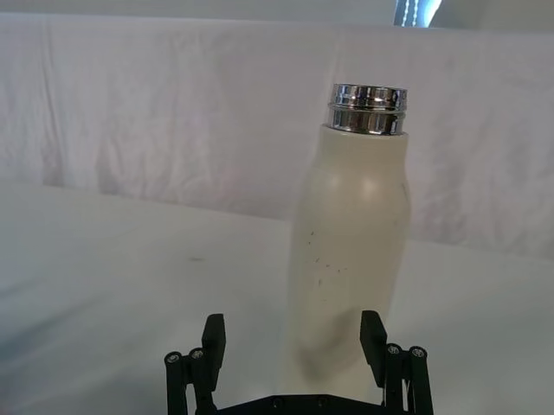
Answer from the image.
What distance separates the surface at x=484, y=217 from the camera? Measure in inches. 22.1 in
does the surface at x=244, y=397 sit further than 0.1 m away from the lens Yes
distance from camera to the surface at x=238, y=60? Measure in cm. 55.2 cm
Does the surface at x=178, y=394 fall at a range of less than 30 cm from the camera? Yes
